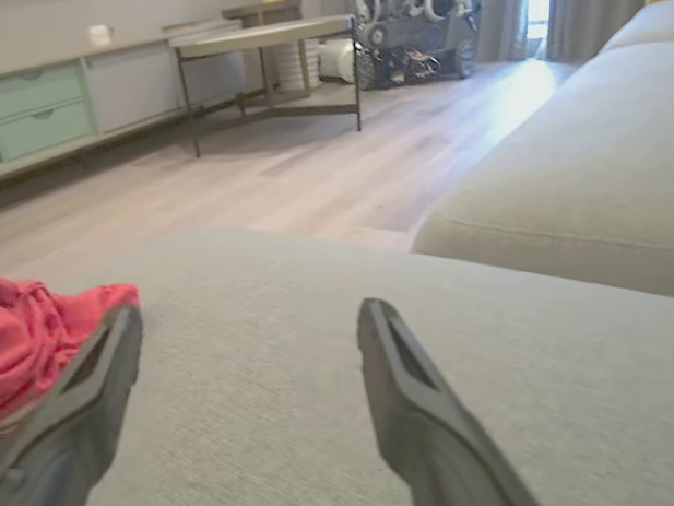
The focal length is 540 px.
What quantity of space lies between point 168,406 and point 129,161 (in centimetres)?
235.9

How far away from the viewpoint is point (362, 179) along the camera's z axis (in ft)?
5.964

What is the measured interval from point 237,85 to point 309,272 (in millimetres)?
2702

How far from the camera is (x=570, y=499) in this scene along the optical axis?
217 millimetres

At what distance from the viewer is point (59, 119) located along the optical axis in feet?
6.740

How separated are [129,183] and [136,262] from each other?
1728mm

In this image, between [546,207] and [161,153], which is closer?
[546,207]

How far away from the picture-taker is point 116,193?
1.972m

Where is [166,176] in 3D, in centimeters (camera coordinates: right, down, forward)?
(-68.3, -31.0, 209.8)

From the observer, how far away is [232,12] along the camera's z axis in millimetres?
2932

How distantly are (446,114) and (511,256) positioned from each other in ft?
6.877

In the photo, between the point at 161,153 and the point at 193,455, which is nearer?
the point at 193,455

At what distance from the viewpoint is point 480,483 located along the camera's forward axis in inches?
2.72

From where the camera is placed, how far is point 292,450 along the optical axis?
24.8 cm

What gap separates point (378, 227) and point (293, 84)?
2.298 m

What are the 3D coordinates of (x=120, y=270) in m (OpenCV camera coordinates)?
(-0.202, 0.016, 0.479)

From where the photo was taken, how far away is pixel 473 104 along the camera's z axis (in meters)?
2.648

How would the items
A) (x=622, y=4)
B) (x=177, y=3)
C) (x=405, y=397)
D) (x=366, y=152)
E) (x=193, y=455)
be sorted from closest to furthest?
(x=405, y=397), (x=193, y=455), (x=366, y=152), (x=177, y=3), (x=622, y=4)

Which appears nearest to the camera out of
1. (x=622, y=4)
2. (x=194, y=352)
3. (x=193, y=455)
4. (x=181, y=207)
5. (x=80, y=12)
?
(x=193, y=455)

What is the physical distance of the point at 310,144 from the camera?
2.297 metres

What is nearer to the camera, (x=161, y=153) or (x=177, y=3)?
(x=161, y=153)

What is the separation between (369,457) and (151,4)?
2.993 metres

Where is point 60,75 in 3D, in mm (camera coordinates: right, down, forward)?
(-1102, -716, 2030)
